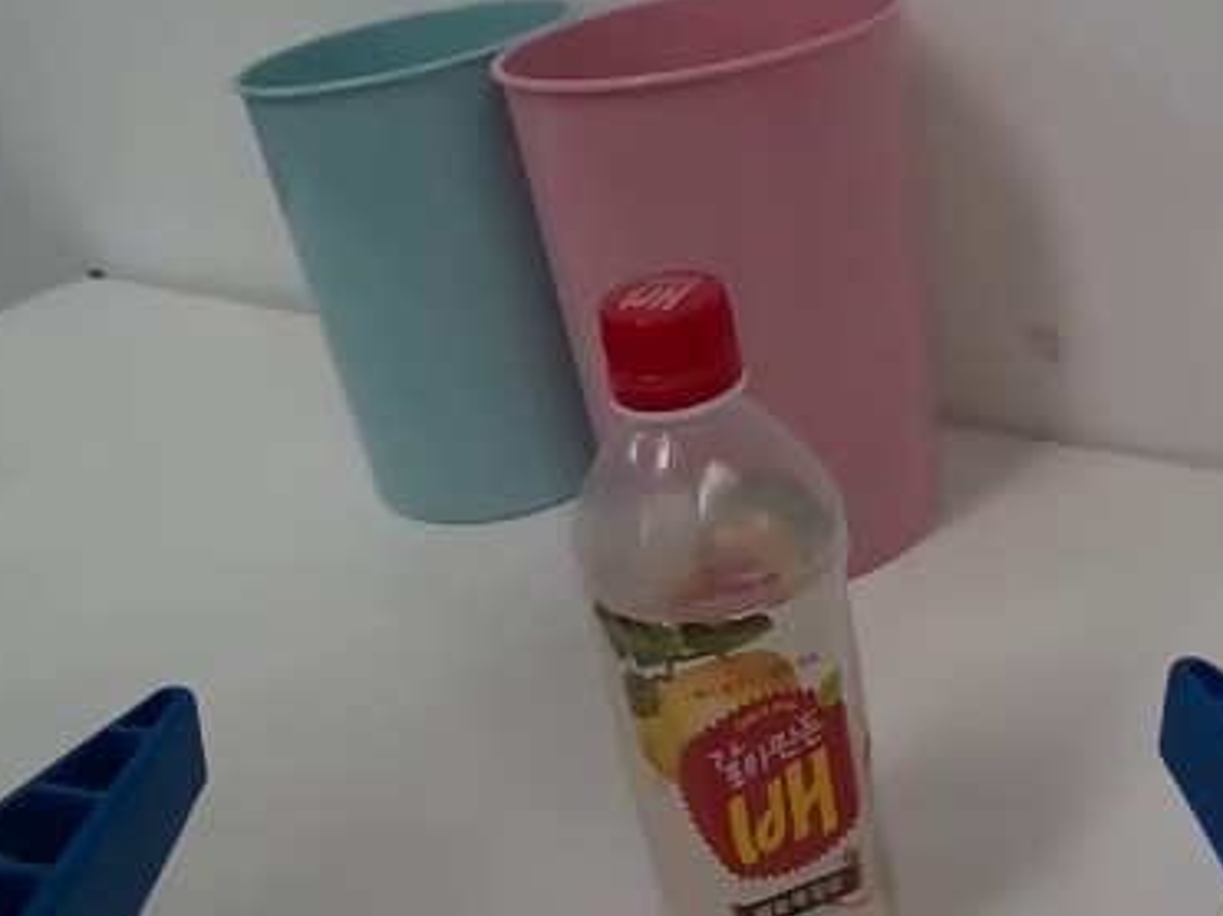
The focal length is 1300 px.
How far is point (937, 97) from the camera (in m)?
0.569
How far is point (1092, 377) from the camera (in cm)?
58.3
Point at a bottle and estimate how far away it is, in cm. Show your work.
Pixel: (736, 667)
Edges: (612, 675), (852, 628)
Span in pixels = √((852 - 612)² + (675 - 628)²) = 245 px
True span ≈ 6.0 cm
Depth = focal length × true span / span in pixels = 1300 × 6.0 / 245 = 31.8 cm
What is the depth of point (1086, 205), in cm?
55.1
